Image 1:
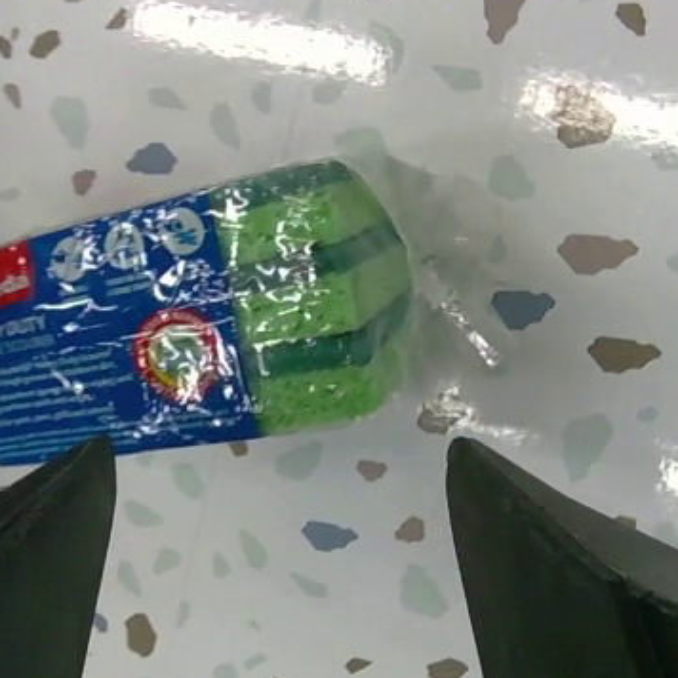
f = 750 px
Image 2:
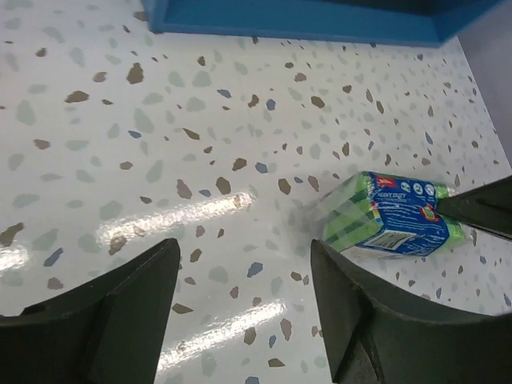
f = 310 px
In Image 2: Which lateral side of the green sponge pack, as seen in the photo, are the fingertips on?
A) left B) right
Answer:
A)
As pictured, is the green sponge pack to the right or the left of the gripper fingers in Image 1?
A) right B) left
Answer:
B)
